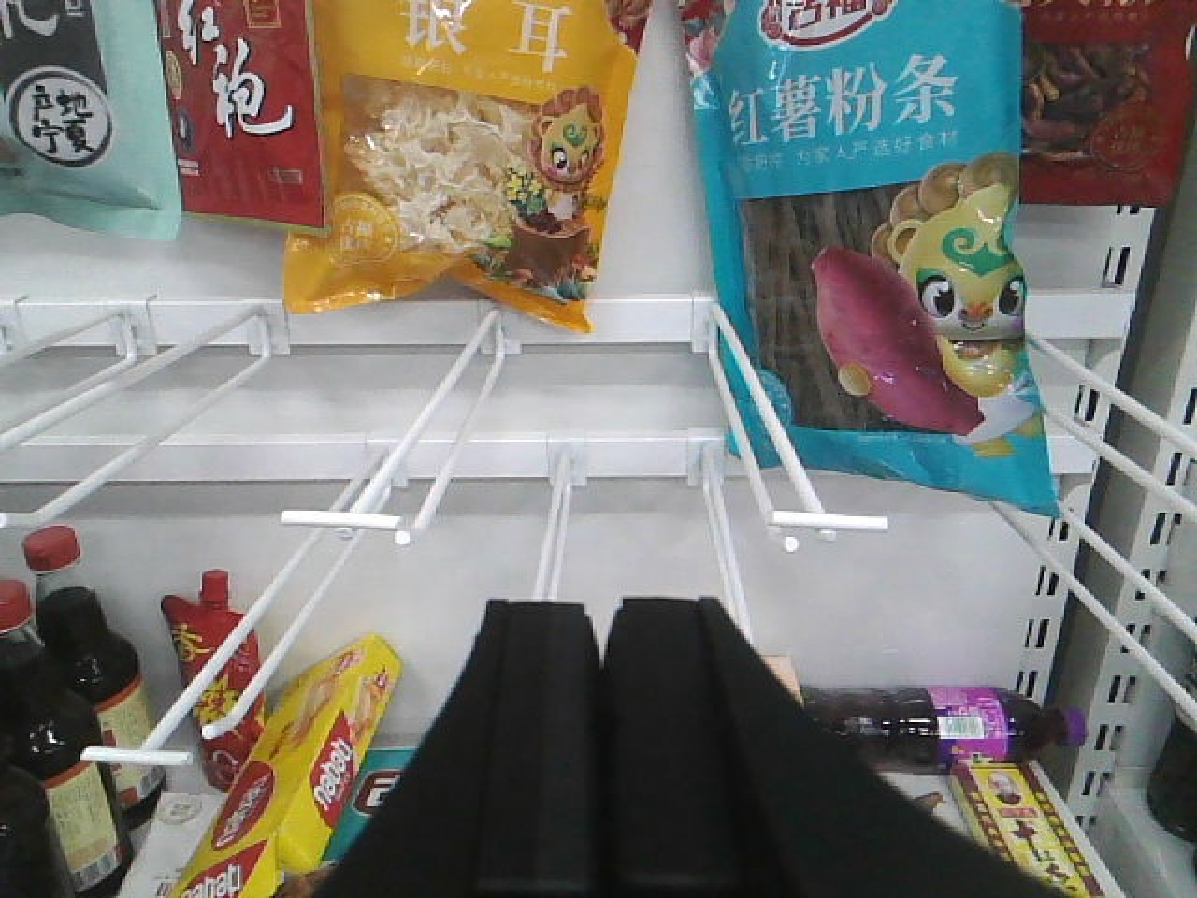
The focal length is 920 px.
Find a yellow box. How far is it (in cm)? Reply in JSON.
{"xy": [272, 827], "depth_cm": 54.1}
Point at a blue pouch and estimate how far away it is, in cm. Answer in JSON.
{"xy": [857, 130], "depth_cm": 46.9}
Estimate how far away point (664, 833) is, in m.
0.078
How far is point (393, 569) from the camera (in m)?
0.693
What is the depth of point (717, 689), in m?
0.096
